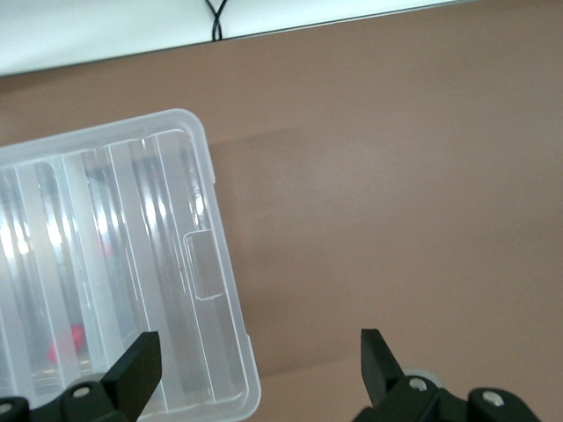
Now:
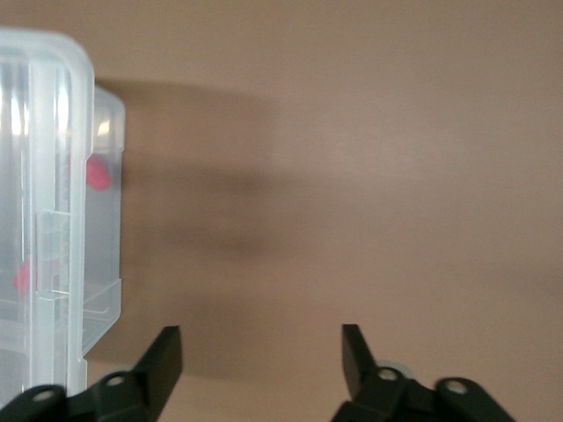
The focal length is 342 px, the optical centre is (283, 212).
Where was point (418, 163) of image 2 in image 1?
[342, 163]
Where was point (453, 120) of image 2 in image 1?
[355, 127]
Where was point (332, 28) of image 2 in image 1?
[252, 89]
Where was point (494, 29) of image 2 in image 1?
[360, 61]
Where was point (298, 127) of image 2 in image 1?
[249, 163]
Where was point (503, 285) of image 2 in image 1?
[434, 232]
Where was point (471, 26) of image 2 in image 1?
[345, 64]
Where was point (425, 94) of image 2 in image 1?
[330, 115]
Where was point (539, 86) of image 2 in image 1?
[403, 89]
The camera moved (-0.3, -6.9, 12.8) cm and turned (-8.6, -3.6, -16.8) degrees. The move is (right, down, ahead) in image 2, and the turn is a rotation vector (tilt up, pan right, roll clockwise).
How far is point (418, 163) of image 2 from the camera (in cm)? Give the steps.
In image 1: (342, 163)
Lens distortion: small
Without the rotation = (342, 163) rotated by (8.6, 3.6, 16.8) degrees = (386, 132)
Disparity in x = 386 - 418 = -32 px
Pixels from centre = 386 - 283 = 103 px
Depth = (focal length * move right - pixels from centre * move ahead) / disparity = (342 * (-0.3) - 103 * 12.8) / (-32) = (-102.6 - 1318.4) / (-32) = -1421 / (-32) = 44.4 cm
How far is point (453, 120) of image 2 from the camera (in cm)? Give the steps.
In image 1: (355, 127)
Lens distortion: small
Without the rotation = (355, 127) rotated by (8.6, 3.6, 16.8) degrees = (412, 99)
Disparity in x = 412 - 453 = -41 px
Pixels from centre = 412 - 283 = 129 px
Depth = (focal length * move right - pixels from centre * move ahead) / disparity = (342 * (-0.3) - 129 * 12.8) / (-41) = (-102.6 - 1651.2) / (-41) = -1753.8 / (-41) = 42.8 cm
